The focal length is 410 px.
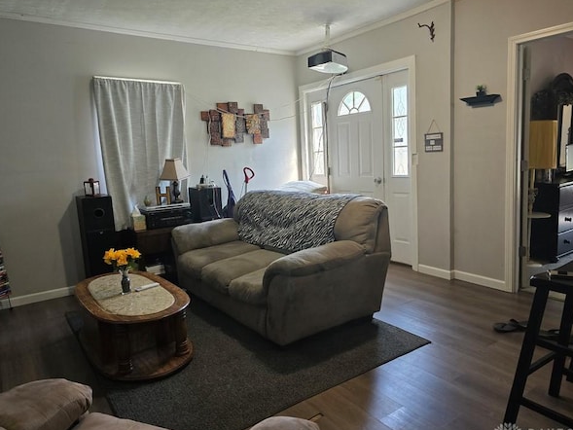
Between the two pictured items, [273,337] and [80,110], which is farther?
[80,110]

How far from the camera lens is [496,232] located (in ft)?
11.6

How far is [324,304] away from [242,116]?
10.1 ft

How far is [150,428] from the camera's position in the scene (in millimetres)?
1371

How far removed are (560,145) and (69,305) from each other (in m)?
5.38

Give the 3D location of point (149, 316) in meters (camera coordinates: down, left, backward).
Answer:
(0.58, 0.78, -2.36)

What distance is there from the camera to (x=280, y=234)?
3554 mm

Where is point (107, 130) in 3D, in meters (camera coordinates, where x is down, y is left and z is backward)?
(-0.83, 1.77, -4.12)

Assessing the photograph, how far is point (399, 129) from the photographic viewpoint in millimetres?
4400

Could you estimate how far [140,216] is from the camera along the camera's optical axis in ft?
13.6

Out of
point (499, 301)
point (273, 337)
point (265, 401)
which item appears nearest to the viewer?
point (265, 401)

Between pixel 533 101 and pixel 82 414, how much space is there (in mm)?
4734

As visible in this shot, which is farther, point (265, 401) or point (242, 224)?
point (242, 224)

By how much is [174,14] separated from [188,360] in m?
3.03

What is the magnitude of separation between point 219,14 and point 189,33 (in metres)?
0.74

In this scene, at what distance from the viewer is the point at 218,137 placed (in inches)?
194

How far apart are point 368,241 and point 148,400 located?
170cm

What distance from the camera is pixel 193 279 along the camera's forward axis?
142 inches

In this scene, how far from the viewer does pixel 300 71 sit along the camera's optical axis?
548 centimetres

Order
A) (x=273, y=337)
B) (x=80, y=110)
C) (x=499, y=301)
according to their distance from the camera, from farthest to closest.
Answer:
(x=80, y=110), (x=499, y=301), (x=273, y=337)

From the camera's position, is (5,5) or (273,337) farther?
(5,5)

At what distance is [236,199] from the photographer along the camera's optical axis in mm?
5188

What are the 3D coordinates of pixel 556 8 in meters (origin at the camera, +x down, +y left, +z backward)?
(-1.49, -1.95, -2.94)
